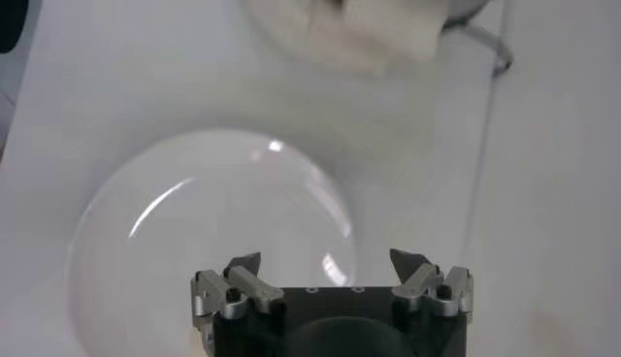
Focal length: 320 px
From the viewpoint, pixel x=411, y=157 is farther than the plate @ x=146, y=252 by approximately 12 centimeters.
Taking depth into account, the plate @ x=146, y=252 and pixel x=597, y=191 are 78 centimeters apart.
The range from the camera to pixel x=80, y=337 is 32 centimeters.
Of pixel x=422, y=23 and pixel x=25, y=70, the one nearer the lens is pixel x=422, y=23.
In camera coordinates, pixel x=597, y=191 has a depth of 61 centimeters.
In this photo, of pixel x=335, y=87 and pixel x=471, y=39, the more distant one is pixel x=471, y=39.
Measured point to point, pixel x=80, y=337 and pixel x=25, y=70 are 27 centimeters apart.
